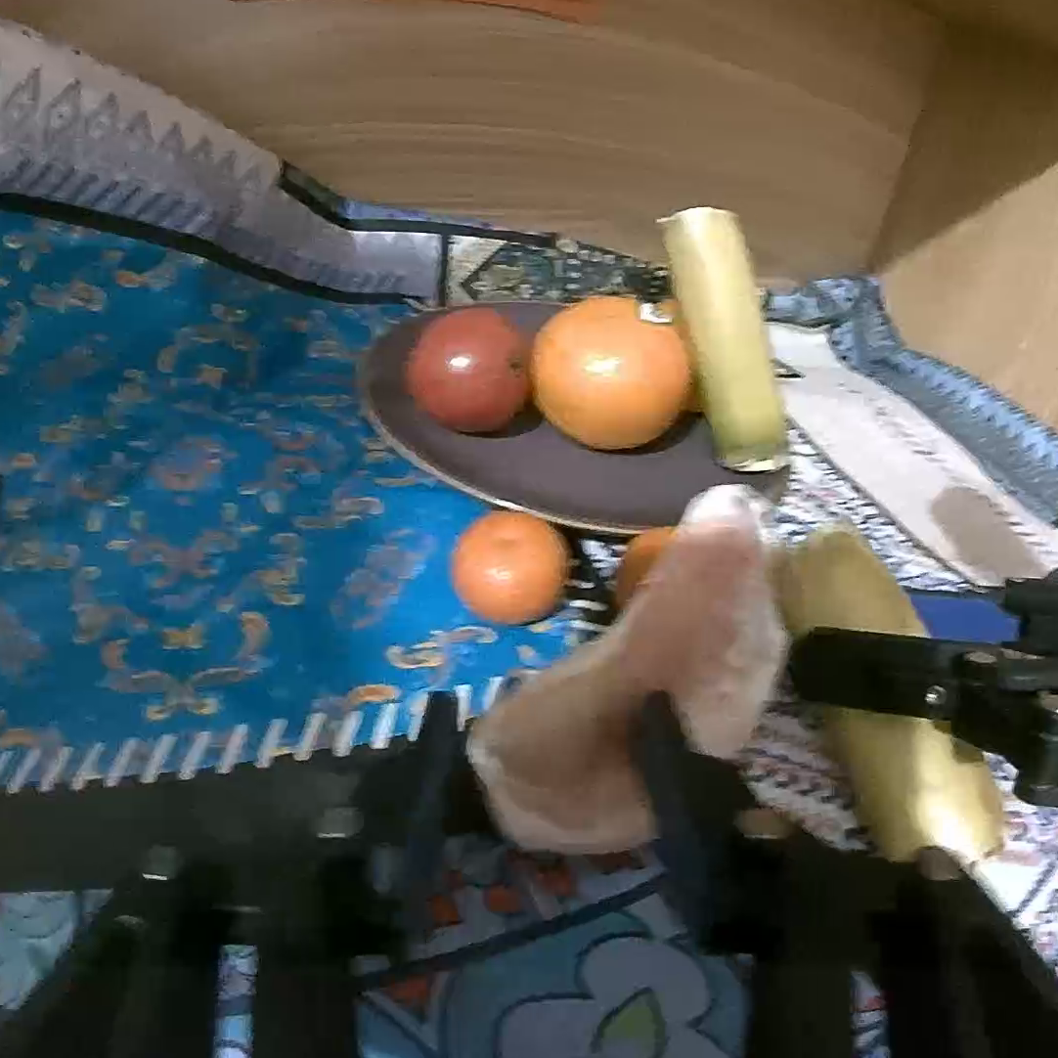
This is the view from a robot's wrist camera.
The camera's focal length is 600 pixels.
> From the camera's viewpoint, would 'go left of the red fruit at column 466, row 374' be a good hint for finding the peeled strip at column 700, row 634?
no
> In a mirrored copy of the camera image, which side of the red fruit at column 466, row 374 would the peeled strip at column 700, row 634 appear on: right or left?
left
